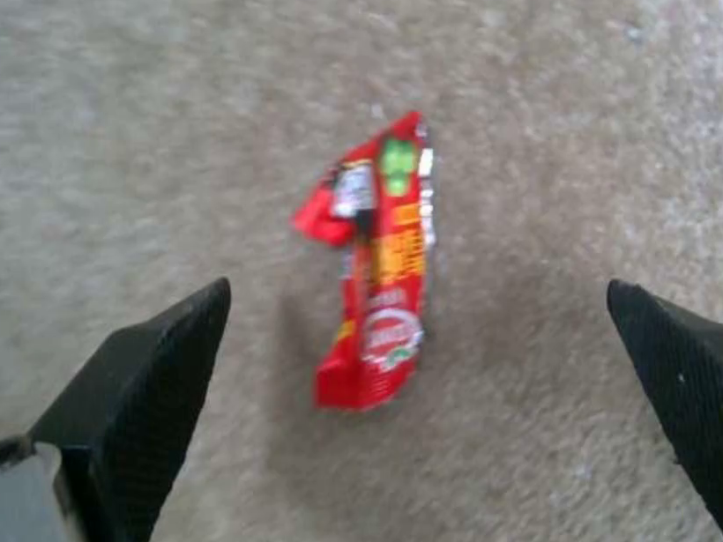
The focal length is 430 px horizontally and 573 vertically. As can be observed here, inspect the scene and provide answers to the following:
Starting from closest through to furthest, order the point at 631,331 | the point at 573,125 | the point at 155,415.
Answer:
the point at 155,415
the point at 631,331
the point at 573,125

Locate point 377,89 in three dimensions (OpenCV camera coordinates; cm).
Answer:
(0.6, -5.1, 16.2)

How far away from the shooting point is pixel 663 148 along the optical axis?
151 millimetres

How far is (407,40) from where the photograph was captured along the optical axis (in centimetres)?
16.1

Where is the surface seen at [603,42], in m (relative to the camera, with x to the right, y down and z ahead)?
(0.090, -0.064, 0.156)

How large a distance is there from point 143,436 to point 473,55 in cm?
14.0

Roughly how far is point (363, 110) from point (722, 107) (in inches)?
5.27

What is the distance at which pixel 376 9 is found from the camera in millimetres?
162

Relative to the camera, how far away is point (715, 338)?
8.5 cm

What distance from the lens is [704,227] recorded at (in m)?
0.147

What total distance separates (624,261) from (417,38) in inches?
3.98

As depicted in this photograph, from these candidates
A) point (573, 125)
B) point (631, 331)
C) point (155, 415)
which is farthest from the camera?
point (573, 125)

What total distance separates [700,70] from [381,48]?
12.0 cm

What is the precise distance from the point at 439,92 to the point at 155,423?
12.5cm

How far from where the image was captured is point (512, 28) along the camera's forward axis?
0.517 feet

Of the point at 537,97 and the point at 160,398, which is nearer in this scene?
the point at 160,398

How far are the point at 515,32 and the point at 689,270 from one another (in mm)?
90

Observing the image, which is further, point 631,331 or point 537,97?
point 537,97

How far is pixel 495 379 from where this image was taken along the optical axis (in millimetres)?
148

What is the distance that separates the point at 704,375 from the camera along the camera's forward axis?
83 mm

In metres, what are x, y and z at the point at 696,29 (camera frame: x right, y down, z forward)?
(0.127, -0.069, 0.157)

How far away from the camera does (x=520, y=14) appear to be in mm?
158

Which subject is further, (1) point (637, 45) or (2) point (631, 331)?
(1) point (637, 45)
